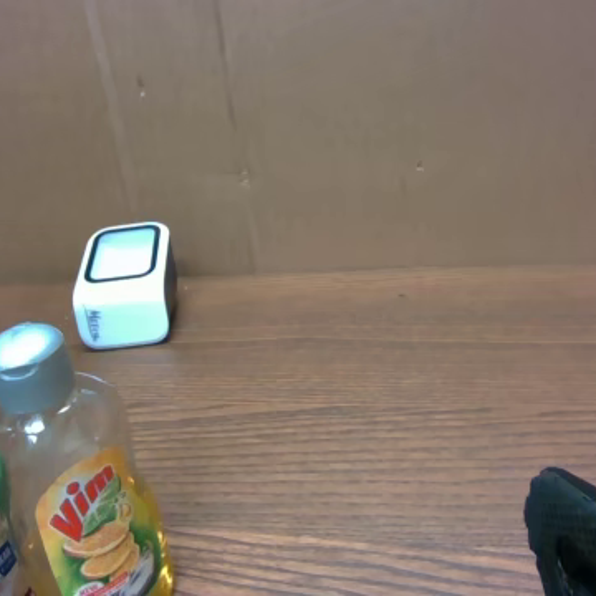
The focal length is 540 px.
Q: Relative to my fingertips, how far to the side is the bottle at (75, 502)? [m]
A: left 0.082
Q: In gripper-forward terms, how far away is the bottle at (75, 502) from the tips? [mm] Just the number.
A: 94
